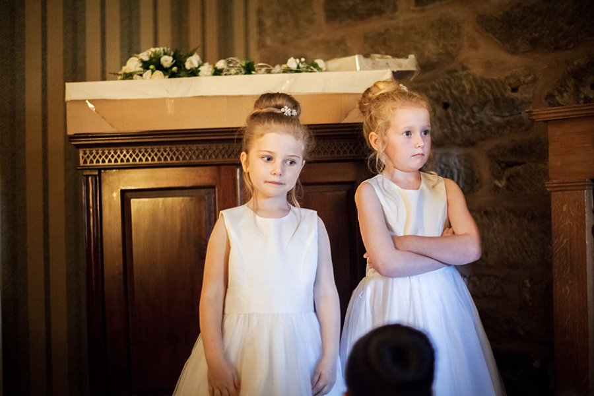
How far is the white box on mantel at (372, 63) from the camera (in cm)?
194.5
